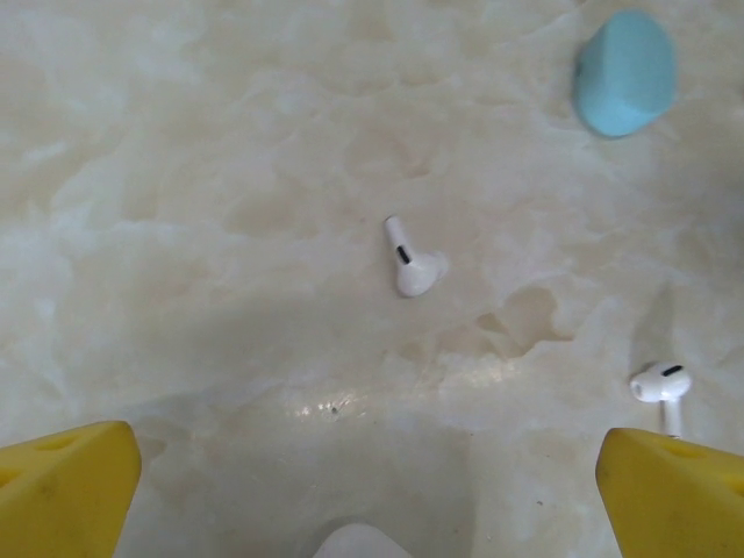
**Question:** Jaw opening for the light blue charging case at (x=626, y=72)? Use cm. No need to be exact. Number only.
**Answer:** 6

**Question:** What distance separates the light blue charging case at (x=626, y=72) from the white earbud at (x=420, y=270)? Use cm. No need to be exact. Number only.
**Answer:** 14

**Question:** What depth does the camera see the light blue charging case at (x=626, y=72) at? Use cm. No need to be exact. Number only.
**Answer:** 21

